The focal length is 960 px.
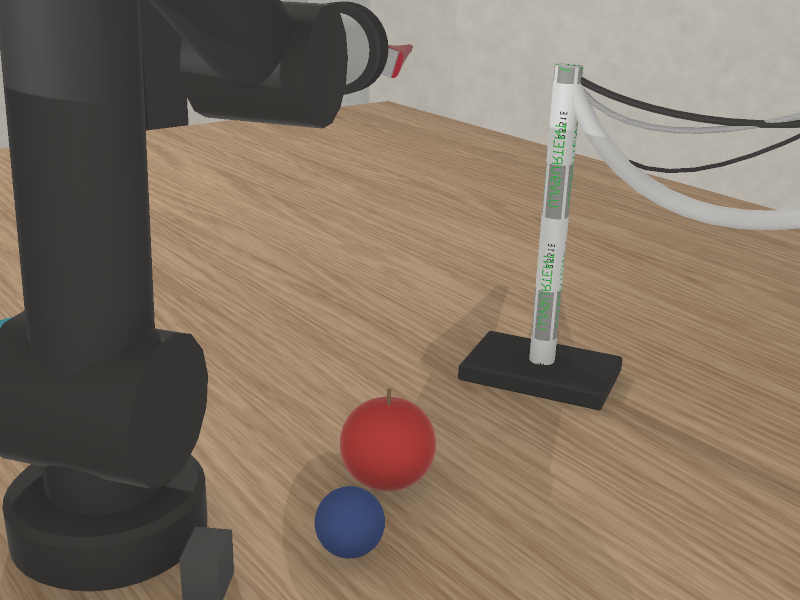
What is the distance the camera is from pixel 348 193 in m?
1.218

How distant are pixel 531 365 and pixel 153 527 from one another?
1.103 ft

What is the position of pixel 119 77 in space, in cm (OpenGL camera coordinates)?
(-13.1, 10.4, -45.2)

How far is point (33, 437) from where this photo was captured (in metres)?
0.495

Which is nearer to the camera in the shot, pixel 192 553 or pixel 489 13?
pixel 192 553

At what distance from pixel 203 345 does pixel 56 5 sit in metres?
0.406

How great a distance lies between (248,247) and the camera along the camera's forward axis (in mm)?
1022

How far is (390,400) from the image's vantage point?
595 millimetres

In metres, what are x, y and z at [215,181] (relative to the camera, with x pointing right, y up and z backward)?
(-0.240, 0.154, -1.253)

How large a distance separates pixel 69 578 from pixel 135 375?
0.392 feet

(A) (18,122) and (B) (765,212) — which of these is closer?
(A) (18,122)

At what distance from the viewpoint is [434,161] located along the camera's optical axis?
137.8 cm

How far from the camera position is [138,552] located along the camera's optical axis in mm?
510

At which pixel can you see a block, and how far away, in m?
(207, 564), 0.496 m

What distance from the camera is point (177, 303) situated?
87.7cm

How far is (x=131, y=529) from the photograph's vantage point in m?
0.508

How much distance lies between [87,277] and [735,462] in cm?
43.6

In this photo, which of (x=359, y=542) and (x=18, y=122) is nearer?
(x=18, y=122)
